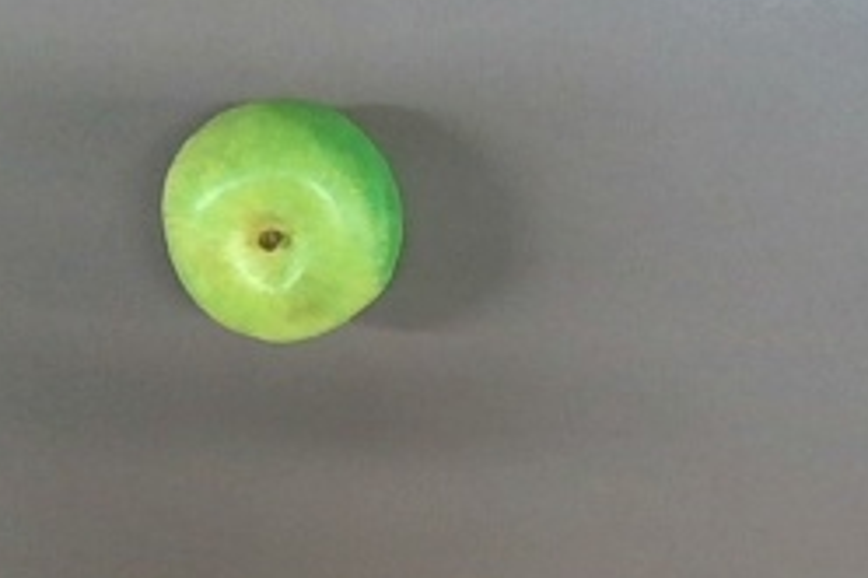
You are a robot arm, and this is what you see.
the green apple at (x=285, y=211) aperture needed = 7.7 cm
